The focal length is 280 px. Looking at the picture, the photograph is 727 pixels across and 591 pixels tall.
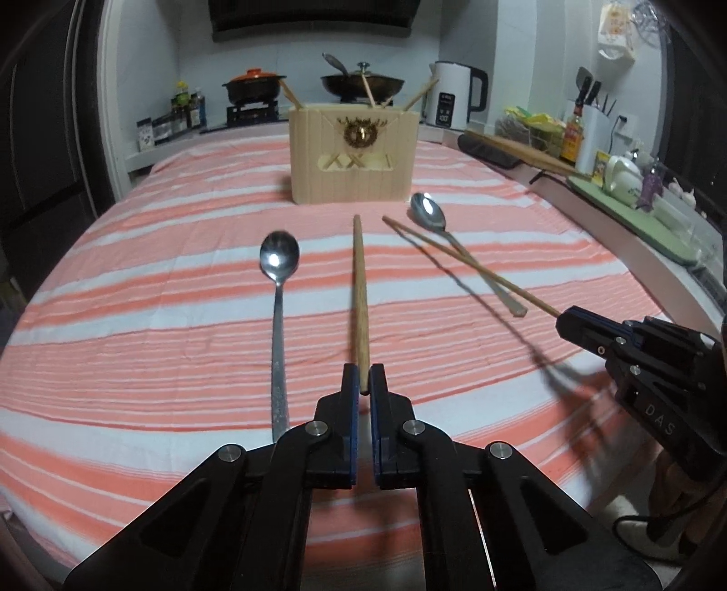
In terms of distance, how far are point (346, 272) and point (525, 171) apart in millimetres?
480

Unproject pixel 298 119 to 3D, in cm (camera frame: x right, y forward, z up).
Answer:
(-7.1, 26.7, 20.6)

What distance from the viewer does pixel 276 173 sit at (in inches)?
17.57

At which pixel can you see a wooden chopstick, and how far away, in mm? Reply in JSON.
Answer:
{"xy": [360, 282], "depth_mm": 214}

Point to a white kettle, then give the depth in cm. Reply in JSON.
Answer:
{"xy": [454, 100], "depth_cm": 68.2}

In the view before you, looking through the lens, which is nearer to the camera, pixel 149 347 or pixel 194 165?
pixel 149 347

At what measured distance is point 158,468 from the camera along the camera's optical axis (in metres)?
0.100

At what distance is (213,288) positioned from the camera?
21.1 cm

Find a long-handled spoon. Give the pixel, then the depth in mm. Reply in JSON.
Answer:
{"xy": [278, 291], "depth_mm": 214}

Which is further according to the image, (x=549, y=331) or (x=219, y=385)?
(x=549, y=331)

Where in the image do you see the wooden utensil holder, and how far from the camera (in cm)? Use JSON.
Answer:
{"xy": [354, 152], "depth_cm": 30.1}

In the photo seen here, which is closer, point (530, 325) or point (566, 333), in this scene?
point (566, 333)

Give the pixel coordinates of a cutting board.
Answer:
[513, 145]

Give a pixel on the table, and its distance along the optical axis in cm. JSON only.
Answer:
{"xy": [136, 318], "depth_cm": 17.9}

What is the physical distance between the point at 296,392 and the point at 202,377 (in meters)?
0.062

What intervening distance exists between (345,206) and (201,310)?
21.9 cm

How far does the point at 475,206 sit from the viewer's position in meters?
0.374

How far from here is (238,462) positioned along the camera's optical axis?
0.210 feet

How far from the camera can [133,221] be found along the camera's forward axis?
31.7cm

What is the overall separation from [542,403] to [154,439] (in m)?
0.235

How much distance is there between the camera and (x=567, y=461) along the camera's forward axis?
110 millimetres

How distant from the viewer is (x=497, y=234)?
1.025 ft

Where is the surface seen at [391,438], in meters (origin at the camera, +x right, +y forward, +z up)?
(0.010, 0.081, -0.044)
